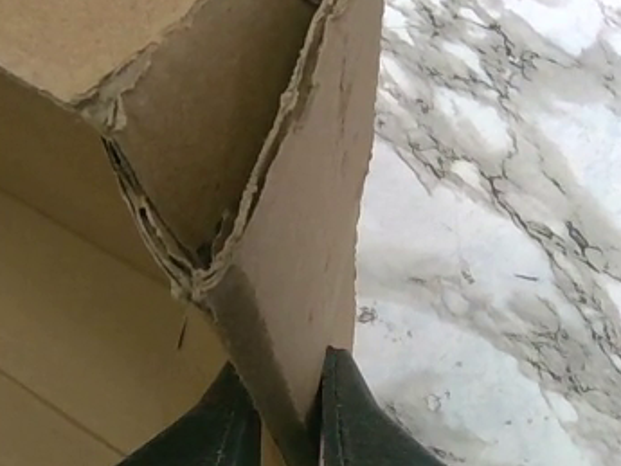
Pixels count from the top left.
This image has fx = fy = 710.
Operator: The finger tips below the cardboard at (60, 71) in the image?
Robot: Yes.
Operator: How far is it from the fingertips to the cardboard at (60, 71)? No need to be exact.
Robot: Looks like 90 millimetres.
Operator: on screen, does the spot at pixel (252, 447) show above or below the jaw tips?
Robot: The spot at pixel (252, 447) appears below the jaw tips in the picture.
